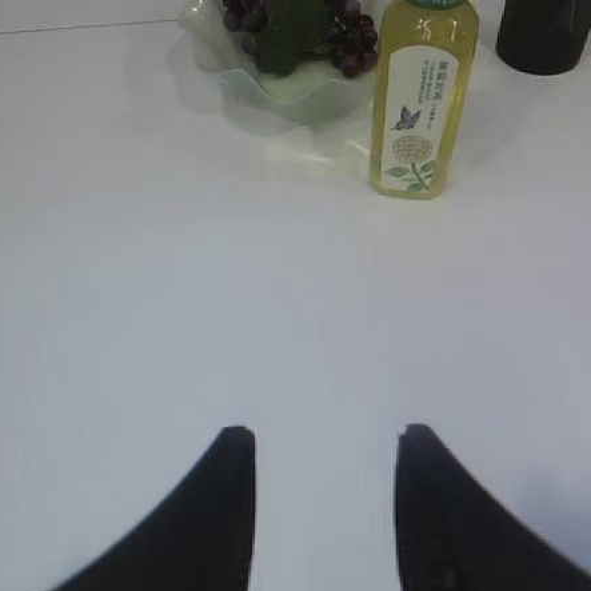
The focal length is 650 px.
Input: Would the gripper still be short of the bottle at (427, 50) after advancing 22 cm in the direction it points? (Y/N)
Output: Y
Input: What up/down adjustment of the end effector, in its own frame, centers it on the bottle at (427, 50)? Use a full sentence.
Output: The gripper's vertical error to the bottle at (427, 50), expressed in its own frame, is 0.070 m up.
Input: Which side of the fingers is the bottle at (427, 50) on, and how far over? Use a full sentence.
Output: For the fingers to line up with the bottle at (427, 50), the hand should shift 0.066 m to the right.
